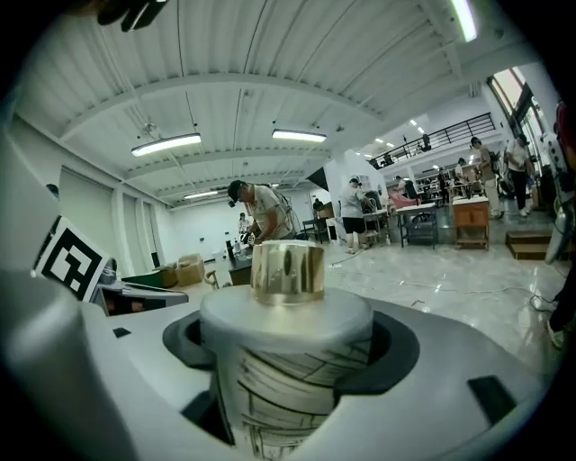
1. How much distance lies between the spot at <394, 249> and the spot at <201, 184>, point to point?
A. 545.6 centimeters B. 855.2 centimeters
A. 545.6 centimeters
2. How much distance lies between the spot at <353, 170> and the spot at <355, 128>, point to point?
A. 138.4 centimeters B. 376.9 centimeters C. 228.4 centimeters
A. 138.4 centimeters
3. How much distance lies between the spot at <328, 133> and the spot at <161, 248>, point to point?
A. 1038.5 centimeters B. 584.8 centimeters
B. 584.8 centimeters
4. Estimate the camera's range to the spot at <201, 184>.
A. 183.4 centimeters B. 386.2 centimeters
B. 386.2 centimeters
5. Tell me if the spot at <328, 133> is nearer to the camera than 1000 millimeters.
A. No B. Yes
A. No
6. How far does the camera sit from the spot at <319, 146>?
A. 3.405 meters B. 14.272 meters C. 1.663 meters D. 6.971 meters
A. 3.405 meters
